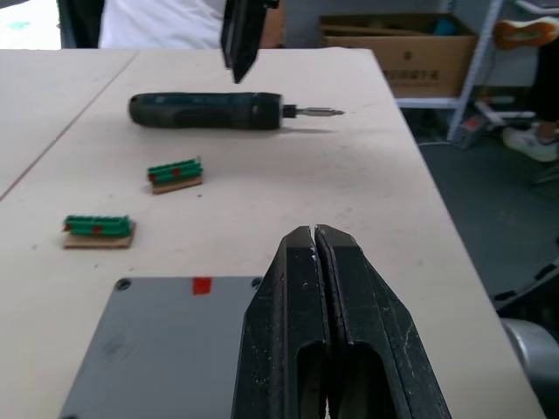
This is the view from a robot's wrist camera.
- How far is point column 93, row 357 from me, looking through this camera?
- Close to 0.141 metres.
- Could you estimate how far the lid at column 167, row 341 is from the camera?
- I'd estimate 0.145 metres.
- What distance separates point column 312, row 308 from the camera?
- Approximately 0.063 metres.
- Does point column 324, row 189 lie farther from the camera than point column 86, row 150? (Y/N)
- N
